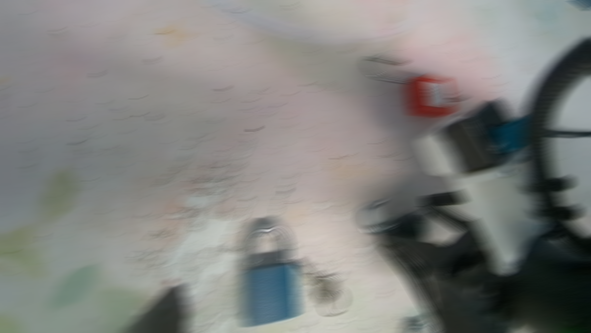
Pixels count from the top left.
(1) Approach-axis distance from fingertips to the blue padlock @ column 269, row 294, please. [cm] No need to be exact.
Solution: Approx. 8 cm.
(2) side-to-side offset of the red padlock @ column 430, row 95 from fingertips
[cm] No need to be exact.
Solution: Right by 14 cm.
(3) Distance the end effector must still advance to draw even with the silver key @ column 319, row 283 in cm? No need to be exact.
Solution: Approx. 10 cm.
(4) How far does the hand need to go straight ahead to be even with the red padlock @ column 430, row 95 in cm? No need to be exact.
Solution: Approx. 24 cm.
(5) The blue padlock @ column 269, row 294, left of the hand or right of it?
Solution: Left.
